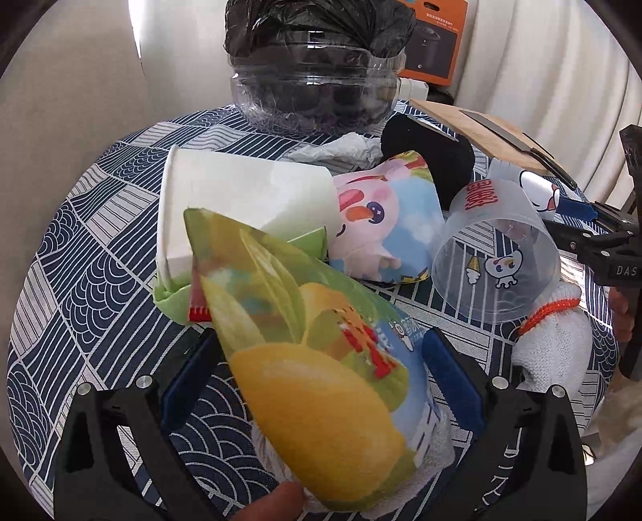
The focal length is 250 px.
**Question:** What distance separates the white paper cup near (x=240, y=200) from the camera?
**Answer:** Roughly 10.4 cm.

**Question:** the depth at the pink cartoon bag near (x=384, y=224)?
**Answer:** Roughly 14.4 cm.

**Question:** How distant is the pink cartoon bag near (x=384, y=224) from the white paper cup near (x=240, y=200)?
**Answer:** Roughly 8.5 cm.

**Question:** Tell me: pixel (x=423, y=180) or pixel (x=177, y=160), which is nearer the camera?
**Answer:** Pixel (x=177, y=160).

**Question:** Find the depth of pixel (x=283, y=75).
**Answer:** Roughly 19.7 cm.

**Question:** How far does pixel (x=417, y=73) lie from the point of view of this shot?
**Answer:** Roughly 81.3 cm.

